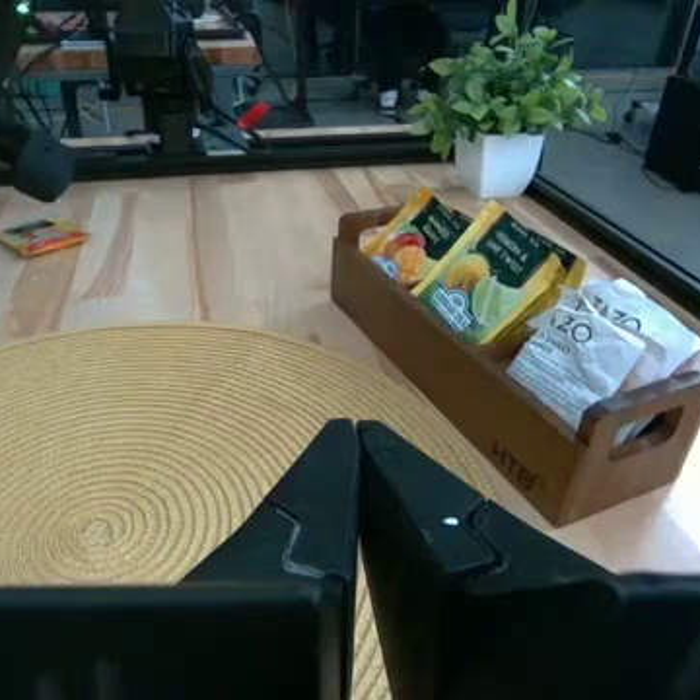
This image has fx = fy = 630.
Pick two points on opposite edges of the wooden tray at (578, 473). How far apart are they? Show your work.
Physical size ≈ 25.0 cm
Opposite edges: (331, 288), (678, 476)
Size in the image = √((678 − 331)² + (476 − 288)²) = 395 px
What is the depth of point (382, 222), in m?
0.453
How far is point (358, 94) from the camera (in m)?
4.143
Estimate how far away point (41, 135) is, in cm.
49.8
